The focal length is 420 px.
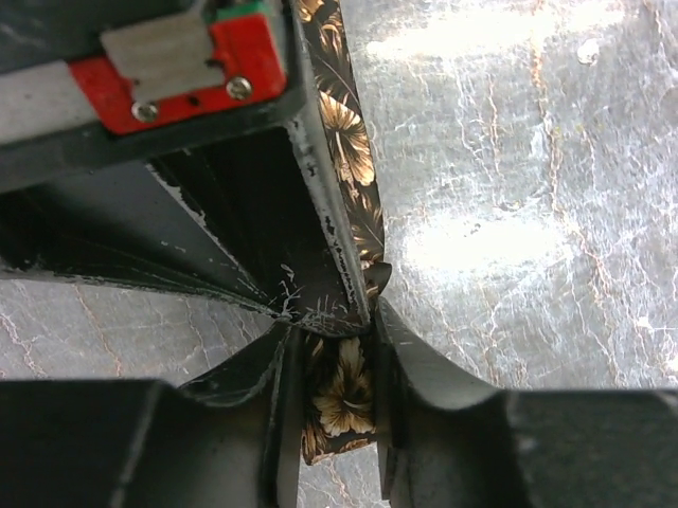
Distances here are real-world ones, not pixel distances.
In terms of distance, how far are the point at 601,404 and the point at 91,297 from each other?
6.51 inches

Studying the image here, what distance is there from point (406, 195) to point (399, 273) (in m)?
0.028

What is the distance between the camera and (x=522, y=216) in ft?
0.468

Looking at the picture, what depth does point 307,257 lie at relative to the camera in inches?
3.67

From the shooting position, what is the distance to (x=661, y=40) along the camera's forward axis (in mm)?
127

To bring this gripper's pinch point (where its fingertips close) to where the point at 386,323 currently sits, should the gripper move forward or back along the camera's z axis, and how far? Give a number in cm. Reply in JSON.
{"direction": "back", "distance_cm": 3.5}

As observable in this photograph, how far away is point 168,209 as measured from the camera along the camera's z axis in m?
0.080

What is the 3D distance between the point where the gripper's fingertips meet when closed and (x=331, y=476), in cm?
8.0

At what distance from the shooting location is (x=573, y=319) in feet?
0.504

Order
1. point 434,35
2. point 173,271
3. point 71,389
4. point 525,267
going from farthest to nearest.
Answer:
point 525,267 > point 434,35 > point 173,271 > point 71,389

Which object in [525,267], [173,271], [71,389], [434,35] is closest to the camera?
[71,389]

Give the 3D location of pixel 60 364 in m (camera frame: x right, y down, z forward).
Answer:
(-0.111, 0.043, 0.160)

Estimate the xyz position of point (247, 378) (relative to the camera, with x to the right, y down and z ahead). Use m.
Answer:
(-0.019, 0.024, 0.080)

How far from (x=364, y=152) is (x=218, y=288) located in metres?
0.061

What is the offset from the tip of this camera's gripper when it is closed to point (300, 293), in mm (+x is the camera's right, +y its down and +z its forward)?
(-9, -9, -47)

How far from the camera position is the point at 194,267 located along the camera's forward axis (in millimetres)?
93

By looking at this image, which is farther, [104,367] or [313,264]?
[104,367]

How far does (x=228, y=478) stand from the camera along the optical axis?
0.181 feet

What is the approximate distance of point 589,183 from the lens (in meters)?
0.139

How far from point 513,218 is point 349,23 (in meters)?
0.083

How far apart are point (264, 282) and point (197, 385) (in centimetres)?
3.0

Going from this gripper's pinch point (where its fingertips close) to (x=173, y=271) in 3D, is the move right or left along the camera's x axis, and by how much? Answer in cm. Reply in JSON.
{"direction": "left", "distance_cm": 3.7}

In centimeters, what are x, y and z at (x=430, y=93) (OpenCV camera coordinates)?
(2.7, -5.1, 13.2)

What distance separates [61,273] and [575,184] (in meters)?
0.148

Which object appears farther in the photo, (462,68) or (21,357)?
(21,357)

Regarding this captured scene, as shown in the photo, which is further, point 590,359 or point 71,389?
point 590,359

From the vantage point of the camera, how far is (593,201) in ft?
0.463
